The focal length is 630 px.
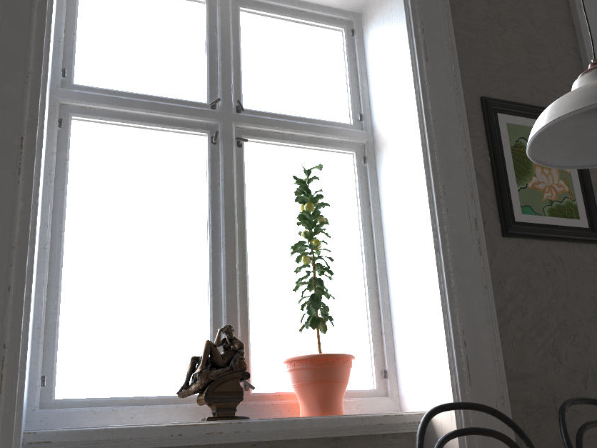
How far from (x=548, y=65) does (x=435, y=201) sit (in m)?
1.04

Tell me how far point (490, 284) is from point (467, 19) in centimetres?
121

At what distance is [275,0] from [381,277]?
4.42 feet

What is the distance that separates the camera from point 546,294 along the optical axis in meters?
2.44

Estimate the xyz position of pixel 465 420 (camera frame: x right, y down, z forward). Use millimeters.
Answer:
(562, 662, 2103)

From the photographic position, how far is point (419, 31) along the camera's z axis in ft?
8.59

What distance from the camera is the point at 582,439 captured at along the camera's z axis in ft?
6.52

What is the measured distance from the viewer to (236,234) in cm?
246

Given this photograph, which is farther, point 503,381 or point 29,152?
point 503,381

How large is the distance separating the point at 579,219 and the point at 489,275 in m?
0.59

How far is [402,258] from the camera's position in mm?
2524

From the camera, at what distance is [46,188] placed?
2250 mm

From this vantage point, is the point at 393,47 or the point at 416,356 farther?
the point at 393,47

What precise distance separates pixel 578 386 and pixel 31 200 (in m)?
2.01

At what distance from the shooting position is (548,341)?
2.37 metres

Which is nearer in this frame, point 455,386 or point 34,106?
point 34,106

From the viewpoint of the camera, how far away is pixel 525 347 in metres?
2.32

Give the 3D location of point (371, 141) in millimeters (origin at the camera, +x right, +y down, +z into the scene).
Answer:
(329, -370, 2840)

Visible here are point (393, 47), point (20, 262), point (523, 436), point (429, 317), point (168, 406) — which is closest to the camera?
point (20, 262)

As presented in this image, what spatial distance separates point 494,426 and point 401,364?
45cm

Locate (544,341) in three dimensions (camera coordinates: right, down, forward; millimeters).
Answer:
(930, 445, 2361)

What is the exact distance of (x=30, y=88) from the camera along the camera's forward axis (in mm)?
1941

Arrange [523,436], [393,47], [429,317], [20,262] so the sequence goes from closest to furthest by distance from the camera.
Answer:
1. [20,262]
2. [523,436]
3. [429,317]
4. [393,47]
